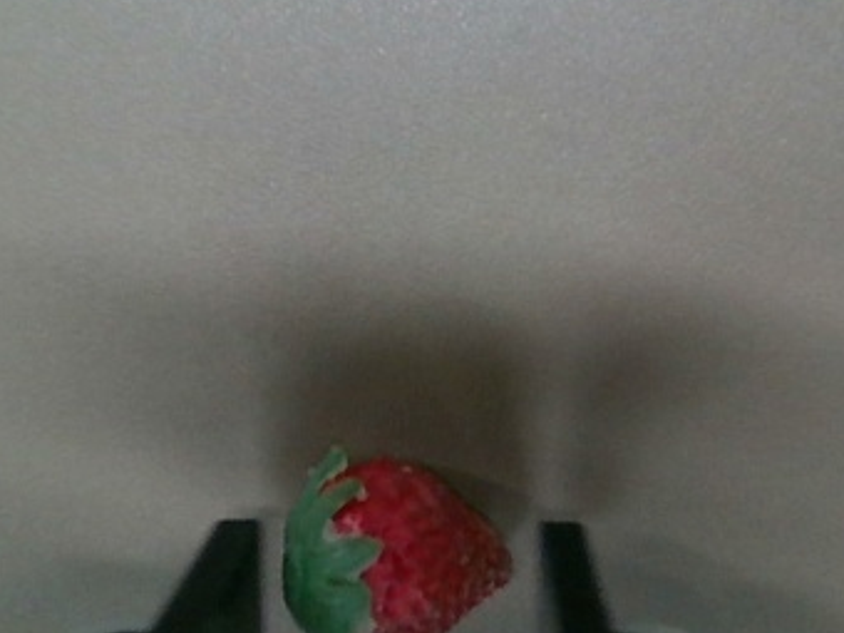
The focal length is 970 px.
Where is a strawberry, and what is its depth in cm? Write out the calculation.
Location: (390, 554)
Opposite edges: (306, 486), (450, 630)
Apparent span = √((450 - 306)² + (630 - 486)²) = 204 px
Real span ≈ 3.1 cm
Distance from the camera = focal length · real span / apparent span = 970 · 3.1 / 204 = 14.7 cm
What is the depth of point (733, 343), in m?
0.161
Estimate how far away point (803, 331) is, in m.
0.161
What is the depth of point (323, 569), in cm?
14.0
